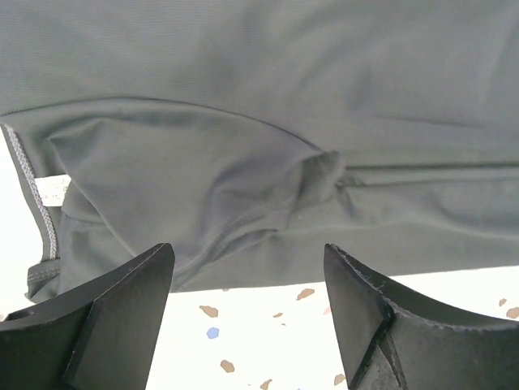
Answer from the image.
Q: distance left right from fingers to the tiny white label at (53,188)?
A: 13.6 centimeters to the left.
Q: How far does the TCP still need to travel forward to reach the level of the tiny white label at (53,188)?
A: 6.8 centimeters.
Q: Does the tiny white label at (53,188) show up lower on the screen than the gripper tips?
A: No.
